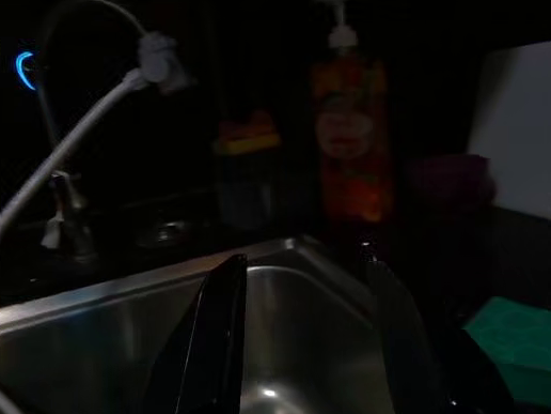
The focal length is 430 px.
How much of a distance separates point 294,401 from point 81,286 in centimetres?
27.2

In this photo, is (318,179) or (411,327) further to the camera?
(318,179)

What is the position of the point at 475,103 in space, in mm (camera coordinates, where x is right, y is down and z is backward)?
(268, -139, -569)

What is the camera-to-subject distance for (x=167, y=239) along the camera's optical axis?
1.789 ft

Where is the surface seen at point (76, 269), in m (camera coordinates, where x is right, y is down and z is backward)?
(-0.234, 0.073, -0.497)

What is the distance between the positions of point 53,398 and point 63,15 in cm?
39.9

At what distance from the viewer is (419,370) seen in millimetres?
76

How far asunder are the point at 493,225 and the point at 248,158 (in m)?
0.292

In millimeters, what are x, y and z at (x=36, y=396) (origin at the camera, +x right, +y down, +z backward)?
(-253, 200, -446)

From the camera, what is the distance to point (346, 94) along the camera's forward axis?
476mm

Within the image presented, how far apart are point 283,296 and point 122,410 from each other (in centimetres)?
22.1

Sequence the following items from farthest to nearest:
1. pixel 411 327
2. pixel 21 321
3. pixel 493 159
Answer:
pixel 493 159, pixel 21 321, pixel 411 327

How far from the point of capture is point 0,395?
0.422 metres

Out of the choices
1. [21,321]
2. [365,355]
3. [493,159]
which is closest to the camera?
[365,355]

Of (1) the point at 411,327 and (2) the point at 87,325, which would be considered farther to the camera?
(2) the point at 87,325

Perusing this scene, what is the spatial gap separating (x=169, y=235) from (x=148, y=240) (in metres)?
0.026

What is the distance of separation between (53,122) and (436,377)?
501mm

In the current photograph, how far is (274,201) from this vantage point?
556mm

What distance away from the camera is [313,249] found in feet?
1.650

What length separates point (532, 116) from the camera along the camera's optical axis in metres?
0.475

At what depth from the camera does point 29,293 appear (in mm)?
464

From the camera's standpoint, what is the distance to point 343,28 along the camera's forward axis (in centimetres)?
47.9
